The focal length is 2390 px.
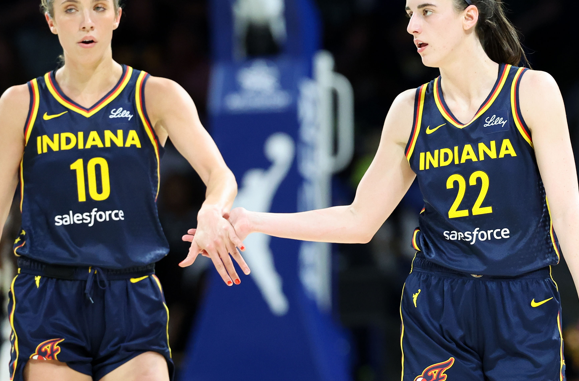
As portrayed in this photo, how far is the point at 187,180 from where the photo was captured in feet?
69.1

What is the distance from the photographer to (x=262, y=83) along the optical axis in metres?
15.4

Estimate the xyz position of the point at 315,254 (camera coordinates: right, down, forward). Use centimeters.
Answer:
(17, 42, 1562)

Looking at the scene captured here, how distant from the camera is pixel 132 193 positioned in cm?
842

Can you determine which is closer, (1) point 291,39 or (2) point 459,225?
(2) point 459,225

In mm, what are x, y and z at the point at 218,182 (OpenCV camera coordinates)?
(-253, -28, 8528)

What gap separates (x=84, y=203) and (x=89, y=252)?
0.57 ft

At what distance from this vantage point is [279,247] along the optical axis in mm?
14969

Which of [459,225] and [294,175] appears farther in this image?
[294,175]

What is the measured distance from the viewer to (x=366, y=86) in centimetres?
2386

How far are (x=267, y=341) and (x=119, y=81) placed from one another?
6125mm

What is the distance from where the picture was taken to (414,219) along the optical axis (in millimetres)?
21079

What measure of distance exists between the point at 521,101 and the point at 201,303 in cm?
1020

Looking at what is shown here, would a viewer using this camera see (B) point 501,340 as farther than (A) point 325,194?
No

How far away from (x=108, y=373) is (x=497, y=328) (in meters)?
1.37

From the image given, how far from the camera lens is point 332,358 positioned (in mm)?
14758

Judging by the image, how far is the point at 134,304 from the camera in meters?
8.30

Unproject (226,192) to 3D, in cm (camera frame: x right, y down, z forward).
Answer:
(-22, 1, 847)

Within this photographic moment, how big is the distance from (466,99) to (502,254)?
0.62 metres

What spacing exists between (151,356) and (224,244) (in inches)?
18.2

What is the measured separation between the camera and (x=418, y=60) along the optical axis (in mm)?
23726
